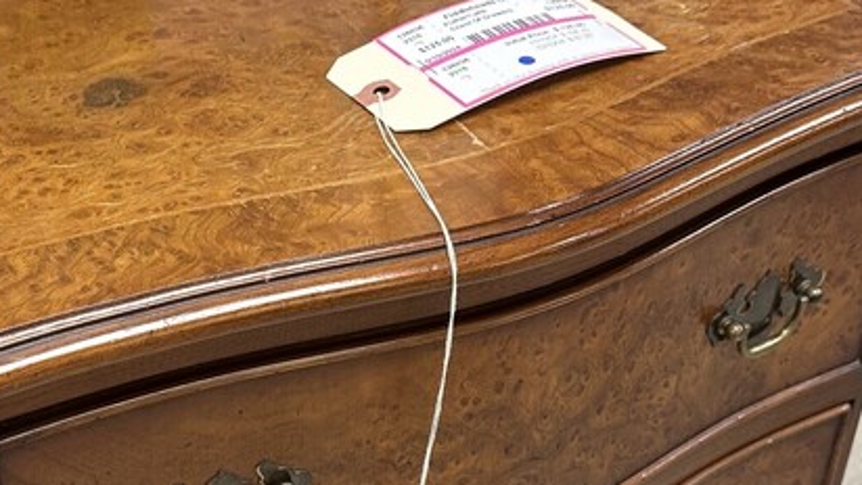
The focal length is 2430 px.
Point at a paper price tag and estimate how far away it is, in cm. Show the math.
Position in the image: (482, 53)
Edge pixels: (339, 86), (637, 28)
Size in pixels = √((637 − 339)² + (86 − 28)²) = 304 px
True size ≈ 11.3 cm
Depth = focal length × true size ÷ size in pixels = 2430 × 11.3 ÷ 304 = 90.3 cm
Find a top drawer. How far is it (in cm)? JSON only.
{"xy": [492, 442], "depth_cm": 92.4}
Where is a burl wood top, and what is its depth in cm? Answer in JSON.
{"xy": [201, 47], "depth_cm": 93.0}
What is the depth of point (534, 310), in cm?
88.9
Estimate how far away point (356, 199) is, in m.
0.846
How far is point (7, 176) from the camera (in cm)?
85.8
